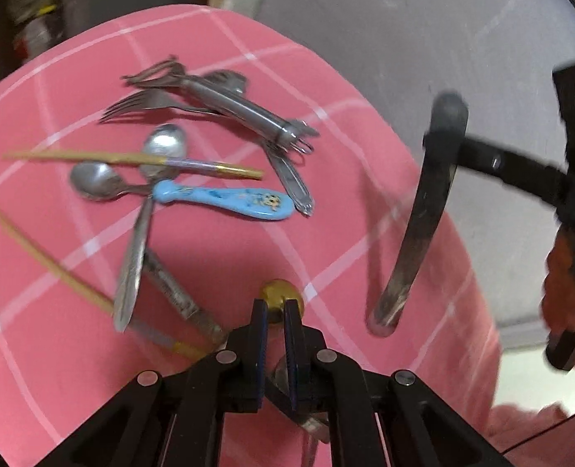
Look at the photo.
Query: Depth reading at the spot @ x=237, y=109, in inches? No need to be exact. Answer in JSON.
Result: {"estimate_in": 6}
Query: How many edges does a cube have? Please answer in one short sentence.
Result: A cube has twelve edges.
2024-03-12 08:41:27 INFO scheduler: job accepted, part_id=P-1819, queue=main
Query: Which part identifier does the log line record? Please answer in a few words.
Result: P-1819
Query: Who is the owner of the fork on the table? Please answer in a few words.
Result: The photo cannot show that.
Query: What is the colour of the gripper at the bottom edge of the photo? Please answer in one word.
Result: Black
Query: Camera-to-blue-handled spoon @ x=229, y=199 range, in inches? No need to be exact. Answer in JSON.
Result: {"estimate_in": 6}
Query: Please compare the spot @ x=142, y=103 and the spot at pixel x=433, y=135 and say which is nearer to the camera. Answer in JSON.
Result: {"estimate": "spot at pixel x=433, y=135"}
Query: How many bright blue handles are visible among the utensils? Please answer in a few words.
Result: One blue handle.
